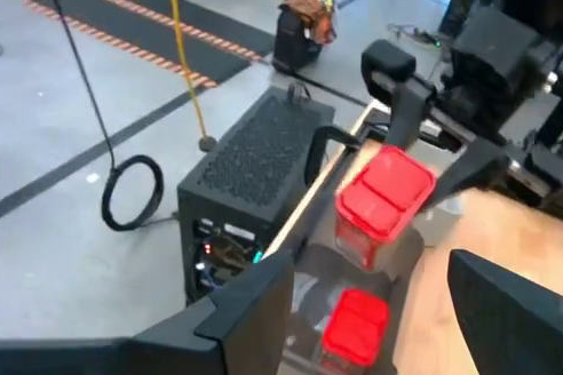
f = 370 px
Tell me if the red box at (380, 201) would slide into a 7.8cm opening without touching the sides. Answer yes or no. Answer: Yes.
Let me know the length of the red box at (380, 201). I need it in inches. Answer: 3.5in.
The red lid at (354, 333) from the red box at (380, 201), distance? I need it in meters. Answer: 0.128m.
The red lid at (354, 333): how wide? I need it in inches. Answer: 1.8in.
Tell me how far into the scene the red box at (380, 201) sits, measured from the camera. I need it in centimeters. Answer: 24.7cm.
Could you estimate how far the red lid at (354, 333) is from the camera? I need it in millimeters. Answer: 312mm.
